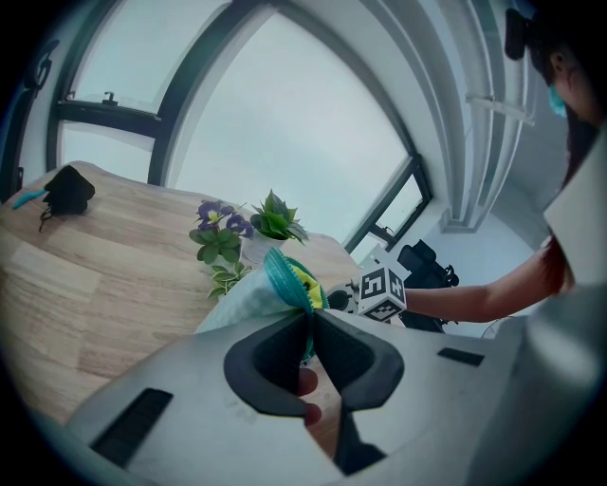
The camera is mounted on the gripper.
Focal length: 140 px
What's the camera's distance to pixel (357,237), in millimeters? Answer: 1465 millimeters
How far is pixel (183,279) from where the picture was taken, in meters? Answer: 0.212 meters
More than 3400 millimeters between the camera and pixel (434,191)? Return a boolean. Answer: False
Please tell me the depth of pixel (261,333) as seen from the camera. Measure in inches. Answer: 2.7 inches
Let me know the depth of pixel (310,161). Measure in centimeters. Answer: 87.7 centimeters
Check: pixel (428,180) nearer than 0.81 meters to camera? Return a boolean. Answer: False
